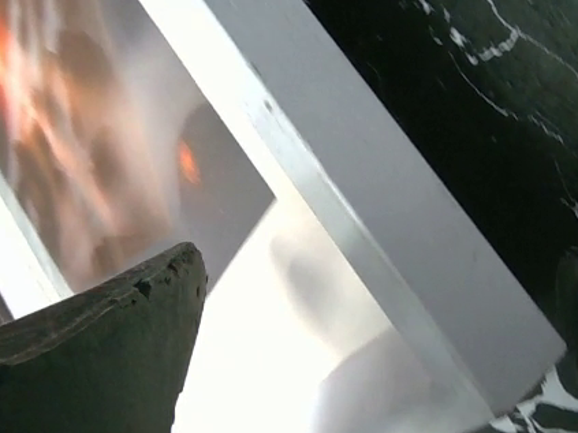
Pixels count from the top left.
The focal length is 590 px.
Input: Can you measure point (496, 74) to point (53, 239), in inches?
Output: 11.7 inches.
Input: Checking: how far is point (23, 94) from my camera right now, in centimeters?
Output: 33.2 centimeters.
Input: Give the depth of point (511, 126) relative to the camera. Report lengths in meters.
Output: 0.150 meters.
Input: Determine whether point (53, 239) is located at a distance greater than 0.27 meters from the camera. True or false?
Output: True.
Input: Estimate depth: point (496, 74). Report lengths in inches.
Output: 5.9 inches.
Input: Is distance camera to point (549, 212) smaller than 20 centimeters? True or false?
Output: True.
